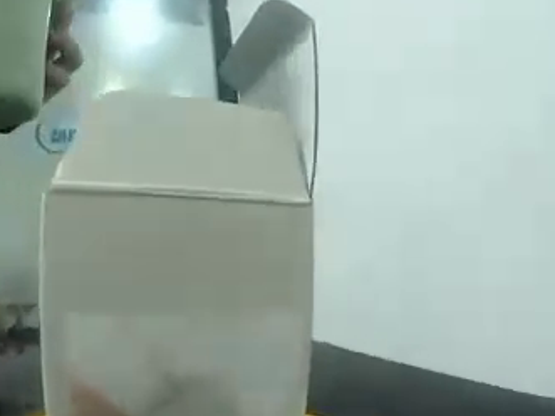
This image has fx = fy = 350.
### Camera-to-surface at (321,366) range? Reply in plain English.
The depth is 51.9 cm.

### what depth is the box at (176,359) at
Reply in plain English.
Depth: 6.8 cm.

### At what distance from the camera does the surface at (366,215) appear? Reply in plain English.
Roughly 62.0 cm from the viewpoint.

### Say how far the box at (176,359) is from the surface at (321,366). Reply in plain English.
Best guess: 50.7 cm.

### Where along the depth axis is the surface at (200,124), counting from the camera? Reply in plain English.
About 8.7 cm.

